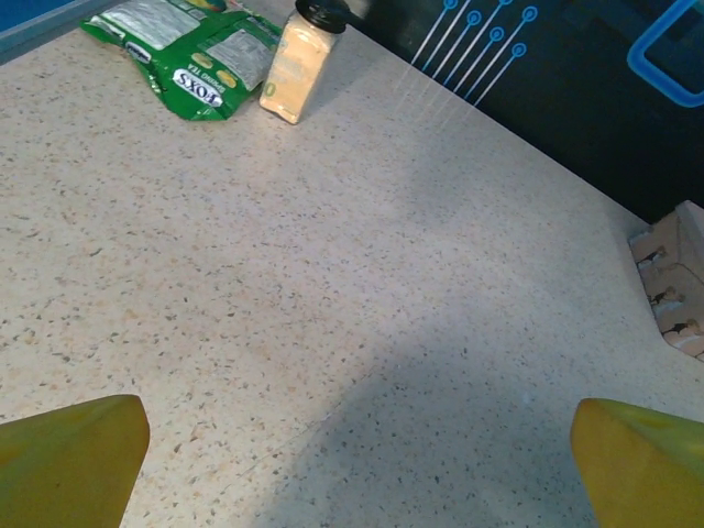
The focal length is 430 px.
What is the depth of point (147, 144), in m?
0.312
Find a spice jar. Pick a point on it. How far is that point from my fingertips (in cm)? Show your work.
Where the fingertips would meet: at (357, 420), depth: about 9.3 cm
Spice jar: at (314, 28), depth: about 33.0 cm
Forward = object depth - fingertip depth = 33.0 - 9.3 = 23.7 cm
Right of the fingertips: about -3.1 cm
Down from the fingertips: about -21.7 cm
Distance = sqrt(forward^2 + right^2 + down^2) = sqrt(23.7^2 + (-3.1)^2 + (-21.7)^2) = 32.3 cm
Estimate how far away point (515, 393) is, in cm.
34.2
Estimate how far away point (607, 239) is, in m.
0.573
